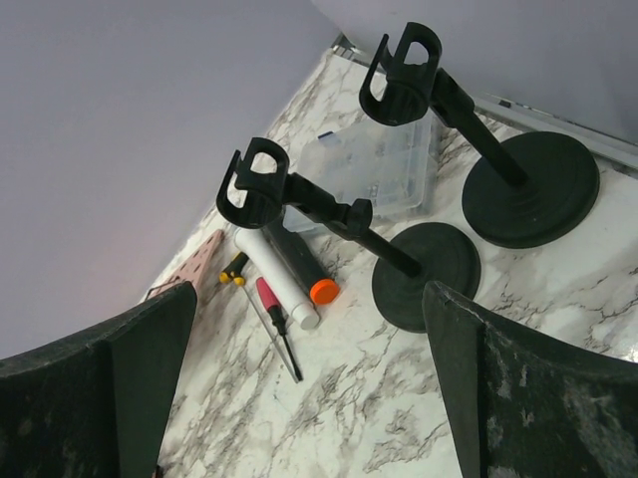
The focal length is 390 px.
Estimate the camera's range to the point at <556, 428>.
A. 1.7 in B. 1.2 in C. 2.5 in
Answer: C.
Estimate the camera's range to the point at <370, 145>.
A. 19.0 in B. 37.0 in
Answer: A.
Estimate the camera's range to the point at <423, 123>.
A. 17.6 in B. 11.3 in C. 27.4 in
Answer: A.
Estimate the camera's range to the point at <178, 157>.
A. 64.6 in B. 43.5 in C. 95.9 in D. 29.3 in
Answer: D.
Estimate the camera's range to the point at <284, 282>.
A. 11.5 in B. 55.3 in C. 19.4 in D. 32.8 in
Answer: C.
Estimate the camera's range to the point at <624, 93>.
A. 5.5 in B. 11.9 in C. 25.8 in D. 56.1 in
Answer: B.
